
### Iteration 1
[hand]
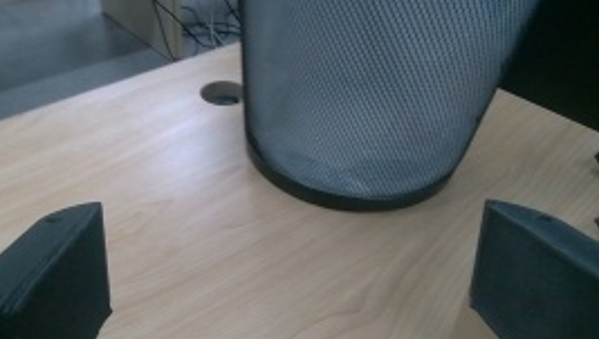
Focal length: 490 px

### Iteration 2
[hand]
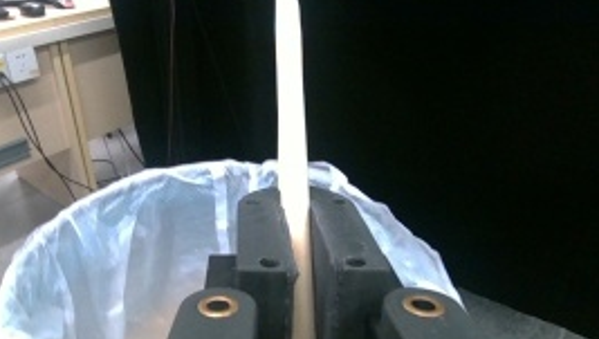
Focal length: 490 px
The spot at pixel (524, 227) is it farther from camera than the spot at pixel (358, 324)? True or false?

true

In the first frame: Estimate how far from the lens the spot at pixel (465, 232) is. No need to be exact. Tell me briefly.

Roughly 38 centimetres from the viewpoint.

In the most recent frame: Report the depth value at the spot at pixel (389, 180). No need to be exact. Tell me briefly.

Roughly 134 centimetres from the viewpoint.

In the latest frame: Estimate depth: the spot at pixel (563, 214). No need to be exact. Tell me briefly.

Its depth is about 112 centimetres.

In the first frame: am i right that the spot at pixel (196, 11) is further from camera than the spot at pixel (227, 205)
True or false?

true

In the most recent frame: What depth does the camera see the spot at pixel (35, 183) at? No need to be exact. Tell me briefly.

About 191 centimetres from the camera.

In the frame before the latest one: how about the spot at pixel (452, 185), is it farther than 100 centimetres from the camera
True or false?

false

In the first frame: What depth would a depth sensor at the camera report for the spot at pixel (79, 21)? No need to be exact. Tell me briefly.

201 centimetres or so.

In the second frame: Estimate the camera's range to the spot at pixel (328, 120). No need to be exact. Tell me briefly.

Roughly 136 centimetres.

